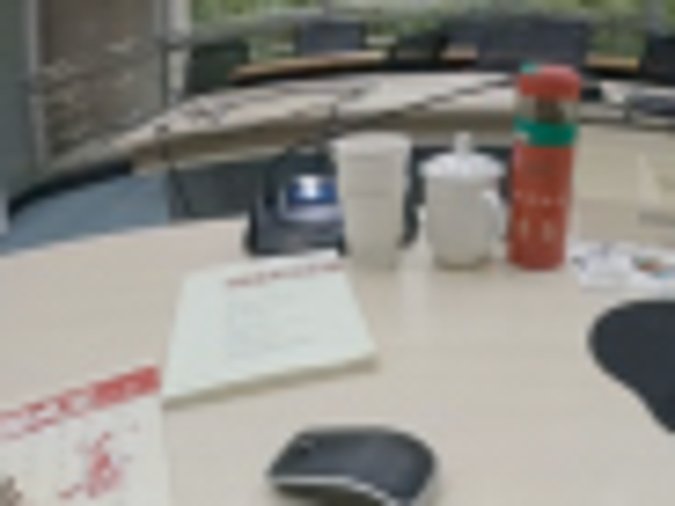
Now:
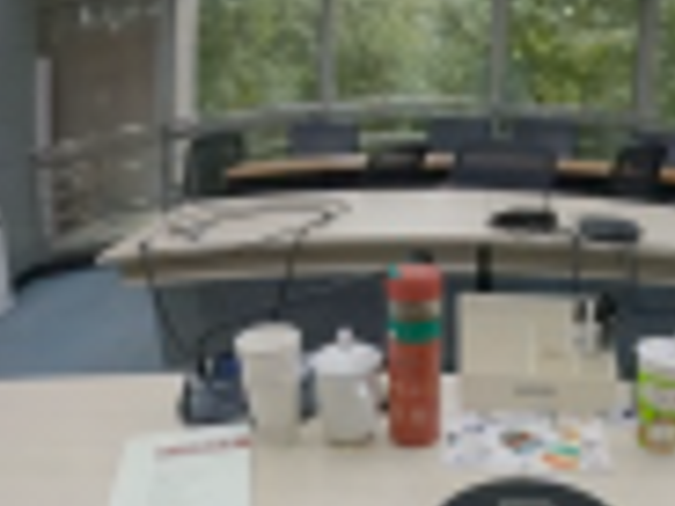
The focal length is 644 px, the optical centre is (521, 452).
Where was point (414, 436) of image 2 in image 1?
[540, 257]
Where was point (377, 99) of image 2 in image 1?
[381, 2]
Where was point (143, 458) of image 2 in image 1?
[210, 290]
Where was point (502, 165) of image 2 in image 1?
[525, 56]
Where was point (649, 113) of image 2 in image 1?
[660, 17]
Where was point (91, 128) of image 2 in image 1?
[83, 51]
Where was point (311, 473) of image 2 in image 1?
[425, 294]
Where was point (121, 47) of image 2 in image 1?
out of view
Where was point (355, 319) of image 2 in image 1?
hidden
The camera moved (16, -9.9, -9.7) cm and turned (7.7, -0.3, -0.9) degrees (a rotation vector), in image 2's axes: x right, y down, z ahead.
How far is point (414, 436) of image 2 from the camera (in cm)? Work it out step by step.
In image 1: (540, 257)
Lens distortion: small
Without the rotation = (540, 257) rotated by (-7.7, 0.3, 0.9) degrees = (545, 349)
Disparity in x = 545 − 414 = 131 px
Pixels from centre = 545 − 521 = 24 px
Depth = (focal length × move right − pixels from centre × move ahead) ÷ disparity = (644 × 16 − 24 × (-9.7)) ÷ 131 = (10304 − (-232.8)) ÷ 131 = 10536.8 ÷ 131 = 80.4 cm
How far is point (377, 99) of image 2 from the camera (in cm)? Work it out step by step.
In image 1: (381, 2)
Lens distortion: too large to triangulate
Depth by eye ≈ 473.8 cm
